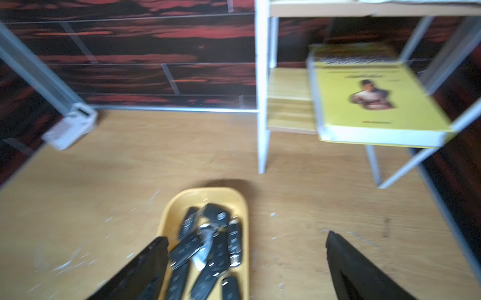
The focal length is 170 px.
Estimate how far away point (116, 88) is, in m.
0.617
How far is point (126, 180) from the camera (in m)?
0.462
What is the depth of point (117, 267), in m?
0.344
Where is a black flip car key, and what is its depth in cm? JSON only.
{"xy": [234, 229], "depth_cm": 35.1}
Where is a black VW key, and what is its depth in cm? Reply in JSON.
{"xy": [216, 214], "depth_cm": 37.6}
